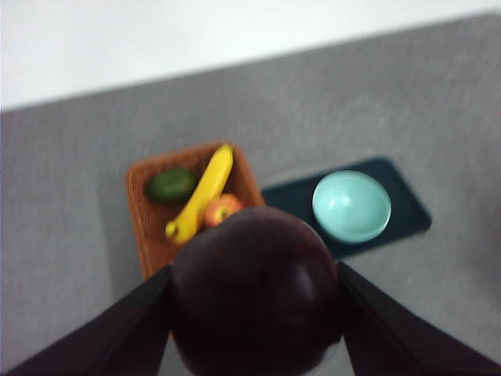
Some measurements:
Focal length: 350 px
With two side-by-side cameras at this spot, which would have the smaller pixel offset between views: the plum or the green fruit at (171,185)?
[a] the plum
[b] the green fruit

b

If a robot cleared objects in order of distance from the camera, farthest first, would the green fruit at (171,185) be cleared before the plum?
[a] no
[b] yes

b

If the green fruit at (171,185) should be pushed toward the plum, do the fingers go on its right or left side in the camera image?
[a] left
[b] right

a

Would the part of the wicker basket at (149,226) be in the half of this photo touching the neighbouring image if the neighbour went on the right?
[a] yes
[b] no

b

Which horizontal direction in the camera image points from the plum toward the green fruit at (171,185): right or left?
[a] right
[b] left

b

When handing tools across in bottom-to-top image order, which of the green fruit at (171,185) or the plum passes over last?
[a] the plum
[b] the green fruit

b

